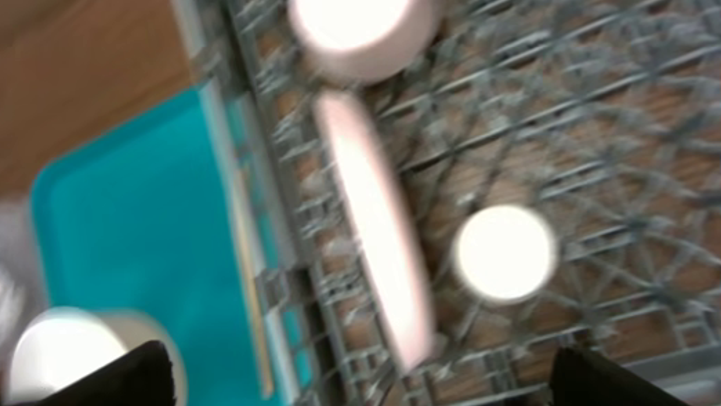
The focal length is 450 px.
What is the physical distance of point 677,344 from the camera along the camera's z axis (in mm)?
323

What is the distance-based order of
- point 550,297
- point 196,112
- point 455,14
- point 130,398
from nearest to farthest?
point 130,398 → point 550,297 → point 455,14 → point 196,112

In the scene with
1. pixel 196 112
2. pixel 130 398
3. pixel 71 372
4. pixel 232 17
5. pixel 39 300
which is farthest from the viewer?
pixel 39 300

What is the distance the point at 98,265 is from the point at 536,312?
0.466 metres

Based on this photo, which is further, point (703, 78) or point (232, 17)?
point (232, 17)

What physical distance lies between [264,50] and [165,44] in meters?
0.136

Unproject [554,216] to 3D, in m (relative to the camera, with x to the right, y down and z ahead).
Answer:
(0.156, 0.011, 0.359)

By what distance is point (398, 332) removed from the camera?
0.731ft

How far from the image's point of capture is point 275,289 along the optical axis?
1.142 ft

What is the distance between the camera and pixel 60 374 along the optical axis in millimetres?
311

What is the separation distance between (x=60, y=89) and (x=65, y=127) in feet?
0.171

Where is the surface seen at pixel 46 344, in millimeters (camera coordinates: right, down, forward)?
(-224, 101, 318)

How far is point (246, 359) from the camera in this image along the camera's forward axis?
44.1cm

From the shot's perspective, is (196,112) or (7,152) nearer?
(196,112)

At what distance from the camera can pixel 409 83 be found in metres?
0.399

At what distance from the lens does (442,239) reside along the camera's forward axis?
387 millimetres

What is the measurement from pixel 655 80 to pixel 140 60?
1.702 feet

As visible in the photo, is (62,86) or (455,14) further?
(62,86)

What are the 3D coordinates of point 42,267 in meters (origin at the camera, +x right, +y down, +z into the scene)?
(-0.379, 0.076, 0.530)

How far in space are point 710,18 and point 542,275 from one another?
24.8cm

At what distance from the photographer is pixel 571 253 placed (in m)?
0.351

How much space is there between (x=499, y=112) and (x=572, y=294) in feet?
0.520

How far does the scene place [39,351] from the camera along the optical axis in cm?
31.8
